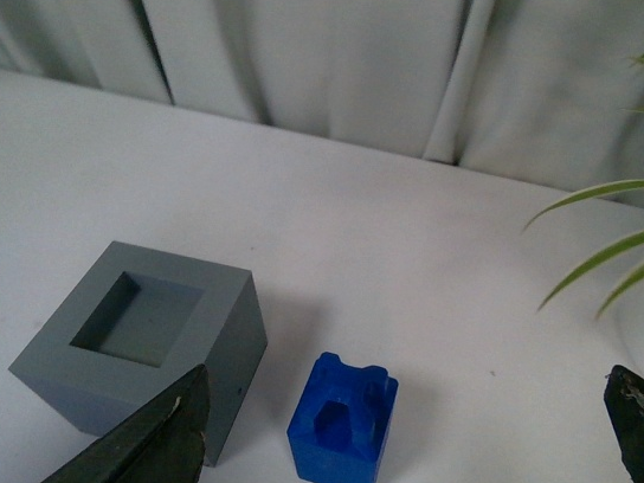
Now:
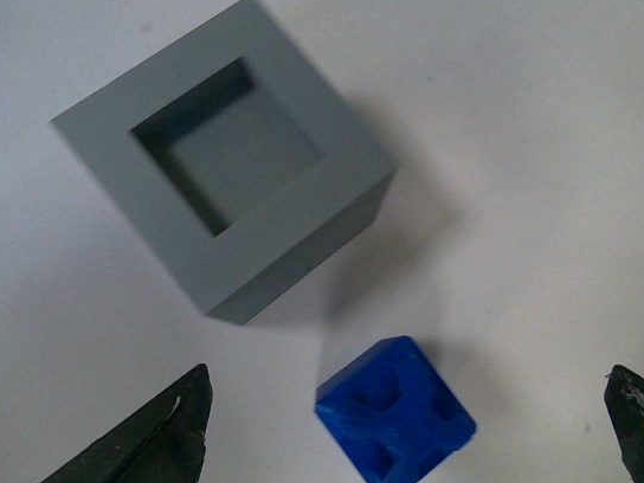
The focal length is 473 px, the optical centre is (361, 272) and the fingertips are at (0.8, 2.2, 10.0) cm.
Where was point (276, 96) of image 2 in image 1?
[156, 279]
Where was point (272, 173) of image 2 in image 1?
[177, 322]
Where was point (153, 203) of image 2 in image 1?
[106, 373]
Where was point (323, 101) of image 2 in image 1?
[188, 267]
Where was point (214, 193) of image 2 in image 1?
[144, 353]
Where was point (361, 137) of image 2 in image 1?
[221, 269]
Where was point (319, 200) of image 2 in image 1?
[215, 313]
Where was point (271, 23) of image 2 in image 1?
[134, 247]
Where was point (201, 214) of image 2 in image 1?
[142, 363]
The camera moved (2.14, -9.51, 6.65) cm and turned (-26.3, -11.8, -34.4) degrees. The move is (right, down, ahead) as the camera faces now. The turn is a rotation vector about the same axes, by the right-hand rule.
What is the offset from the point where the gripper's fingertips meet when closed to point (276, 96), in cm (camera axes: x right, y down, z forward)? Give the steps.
In image 1: (156, 279)
Lens distortion: small
Corrected for the turn = (156, 279) rotated by (26.3, 11.8, 34.4) degrees = (339, -39)
Shift in y = -39 - 96 = -135 px
Pixels from centre = -39 - 272 = -311 px
Depth = (focal length * move down - pixels from centre * move ahead) / shift = (473 * (-9.51) - (-311) * 6.65) / (-135) = (-4498.23 - (-2068.15)) / (-135) = -2430.08 / (-135) = 18.0 cm
Right of the camera = (x - centre x) * depth / focal length = (276 - 361) * 18.0 / 473 = -3.2 cm
Down from the camera = (y - centre y) * depth / focal length = (96 - 272) * 18.0 / 473 = -6.7 cm
Offset = (right, down, depth) - fingertips = (-3.2, -6.7, 18.0) - (0.8, 2.2, 10.0) = (-4.0, -8.9, 8.0) cm
Is that point where the fingertips would close? no
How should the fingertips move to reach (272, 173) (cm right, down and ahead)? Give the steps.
In image 1: (177, 322)
Lens distortion: small
Corrected for the turn = (177, 322) rotated by (26.3, 11.8, 34.4) degrees = (336, 21)
Shift in y = 21 - 173 = -152 px
Pixels from centre = 21 - 272 = -251 px
Depth = (focal length * move down - pixels from centre * move ahead) / shift = (473 * (-9.51) - (-251) * 6.65) / (-152) = (-4498.23 - (-1669.15)) / (-152) = -2829.08 / (-152) = 18.6 cm
Right of the camera = (x - centre x) * depth / focal length = (272 - 361) * 18.6 / 473 = -3.5 cm
Down from the camera = (y - centre y) * depth / focal length = (173 - 272) * 18.6 / 473 = -3.9 cm
Offset = (right, down, depth) - fingertips = (-3.5, -3.9, 18.6) - (0.8, 2.2, 10.0) = (-4.3, -6.1, 8.6) cm
Is that point where the fingertips would close? no
